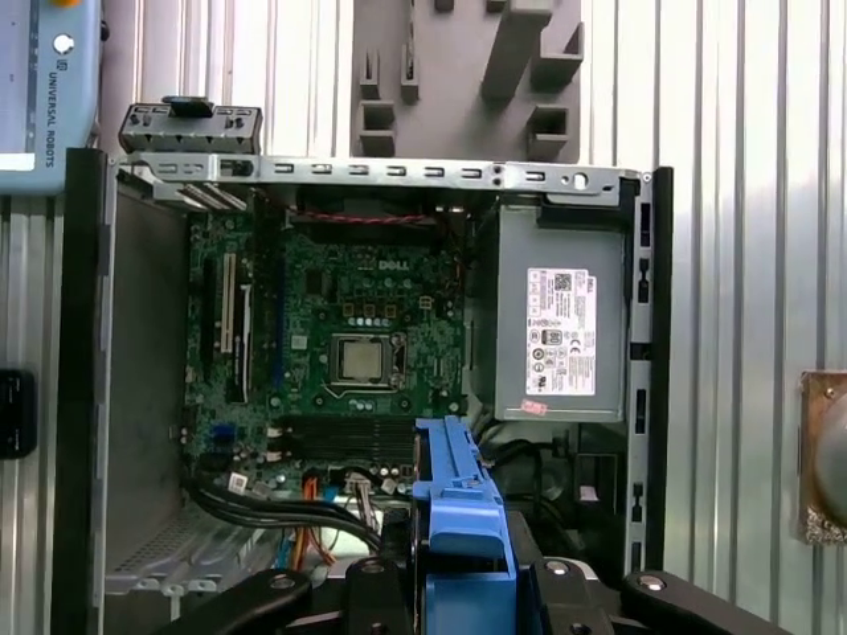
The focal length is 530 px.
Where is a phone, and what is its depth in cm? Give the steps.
Location: (19, 417)
Edges: (19, 371), (19, 458)
Apparent size = 458 − 371 = 87 px
Real size ≈ 7.8 cm
Depth = focal length × real size / apparent size = 530 × 7.8 / 87 = 47.5 cm
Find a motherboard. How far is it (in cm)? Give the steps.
Location: (327, 330)
Edges: (187, 349), (462, 359)
Apparent size = √((462 − 187)² + (359 − 349)²) = 275 px
Real size ≈ 24.2 cm
Depth = focal length × real size / apparent size = 530 × 24.2 / 275 = 46.6 cm
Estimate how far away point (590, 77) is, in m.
0.483
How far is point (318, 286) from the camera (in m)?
0.459
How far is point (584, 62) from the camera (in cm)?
48.3
